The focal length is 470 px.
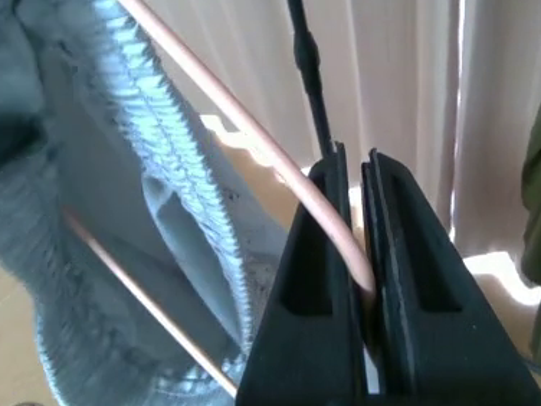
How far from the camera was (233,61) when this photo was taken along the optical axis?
1178 millimetres

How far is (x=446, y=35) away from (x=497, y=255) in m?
0.65

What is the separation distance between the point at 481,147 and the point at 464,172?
96 millimetres

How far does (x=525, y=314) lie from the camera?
1.05 metres

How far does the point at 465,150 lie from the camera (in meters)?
0.95

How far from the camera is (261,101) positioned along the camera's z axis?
1.25 meters

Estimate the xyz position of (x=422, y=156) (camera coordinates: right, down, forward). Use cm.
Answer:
(34.9, -10.6, 103.8)

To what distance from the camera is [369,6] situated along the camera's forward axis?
2.648 feet

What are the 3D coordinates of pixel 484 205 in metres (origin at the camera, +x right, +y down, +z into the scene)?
(0.505, 0.006, 1.054)

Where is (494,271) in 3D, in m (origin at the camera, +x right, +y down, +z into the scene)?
(0.567, 0.174, 1.132)

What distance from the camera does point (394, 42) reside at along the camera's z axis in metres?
0.84

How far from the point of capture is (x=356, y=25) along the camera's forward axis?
2.807 feet

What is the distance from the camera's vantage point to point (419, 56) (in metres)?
0.83

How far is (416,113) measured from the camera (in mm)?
942
